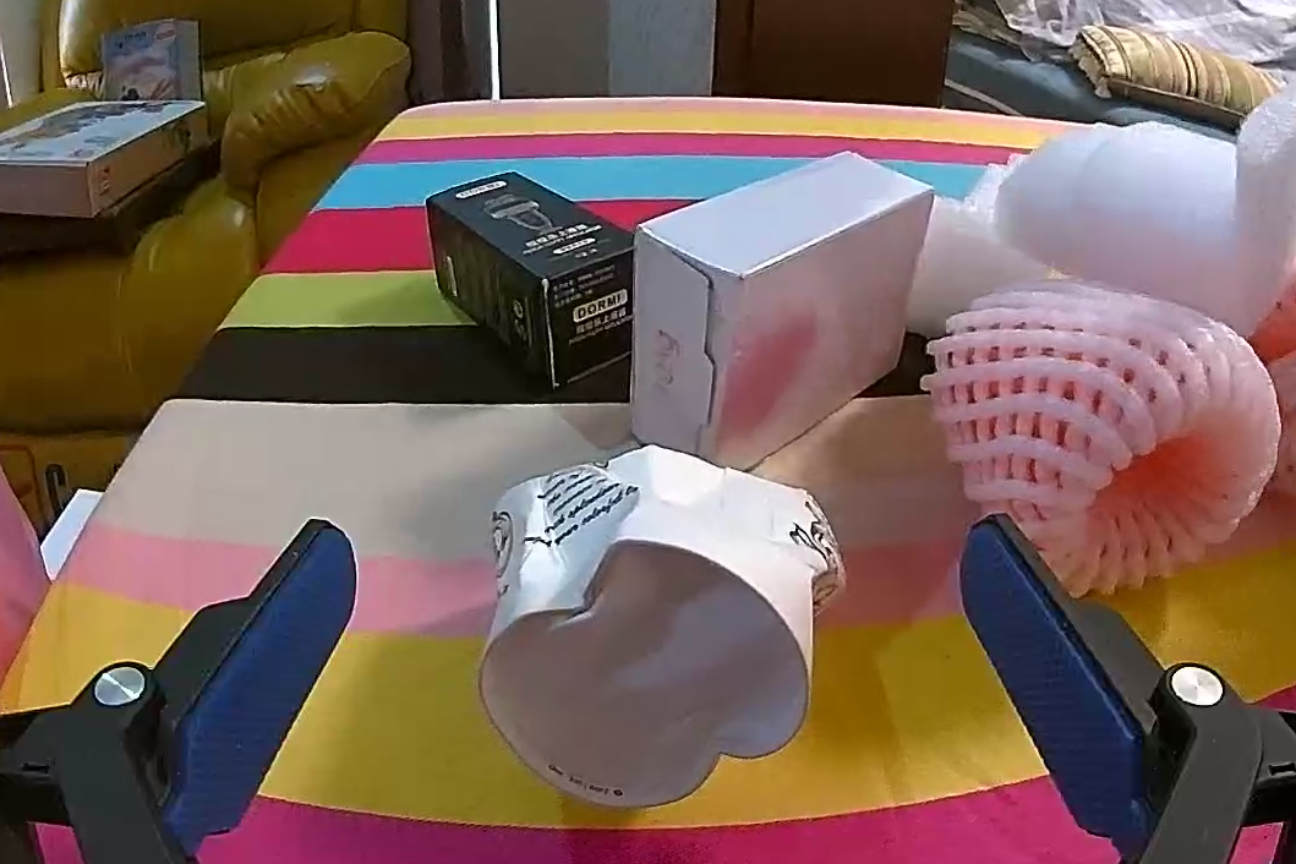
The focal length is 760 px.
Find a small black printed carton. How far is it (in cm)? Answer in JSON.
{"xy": [532, 267], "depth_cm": 21.8}
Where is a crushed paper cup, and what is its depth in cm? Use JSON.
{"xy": [662, 586], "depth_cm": 10.3}
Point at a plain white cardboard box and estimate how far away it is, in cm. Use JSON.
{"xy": [771, 294], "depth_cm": 17.1}
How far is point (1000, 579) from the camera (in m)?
0.10
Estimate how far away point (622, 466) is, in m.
0.14
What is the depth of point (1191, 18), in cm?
143.1
